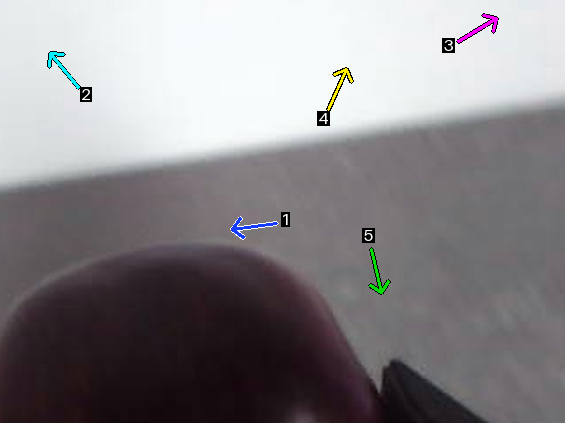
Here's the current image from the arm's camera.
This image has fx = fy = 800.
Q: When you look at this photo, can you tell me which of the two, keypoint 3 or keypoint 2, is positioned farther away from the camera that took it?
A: Keypoint 3
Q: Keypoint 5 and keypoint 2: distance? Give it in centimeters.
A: Approximately 33.0 centimeters
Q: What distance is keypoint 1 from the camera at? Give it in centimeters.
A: Approximately 70.1 centimeters
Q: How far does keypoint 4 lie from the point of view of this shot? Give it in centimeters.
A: Approximately 72.7 centimeters
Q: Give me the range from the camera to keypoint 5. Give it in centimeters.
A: Approximately 68.4 centimeters
